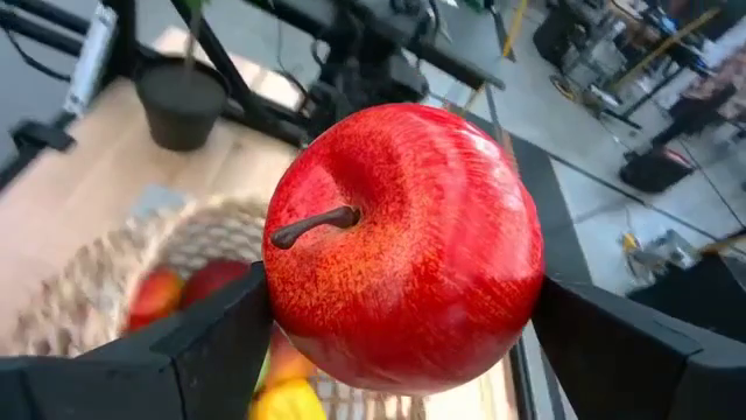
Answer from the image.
Vector, fingertips to the red apple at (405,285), camera axes x right, y down, z forward, centimeters. [-0.3, -0.3, -2.9]
camera frame (x right, y down, z forward): where is the produce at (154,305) relative to the fingertip point, in centimeters? [-22.4, 7.3, 26.3]
What translation, in centimeters, carries the fingertip point onto the yellow pepper? Express it along the camera axes: x right, y down, z forward. [-8.8, 16.1, 24.9]
